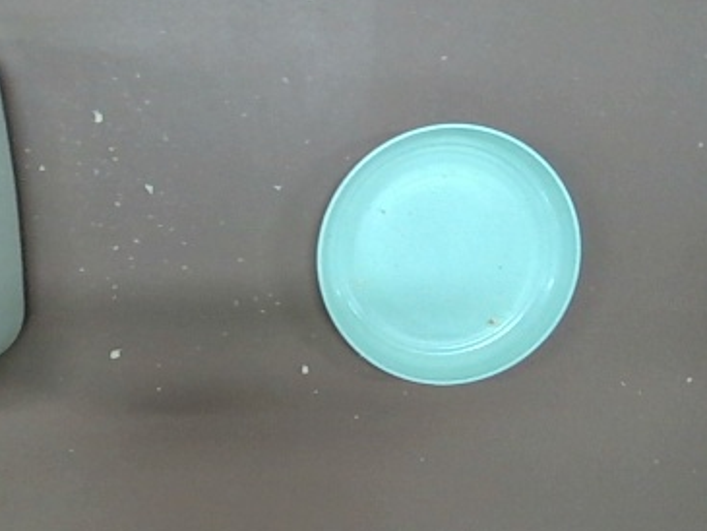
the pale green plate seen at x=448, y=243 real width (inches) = 8
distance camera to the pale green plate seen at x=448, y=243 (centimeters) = 58
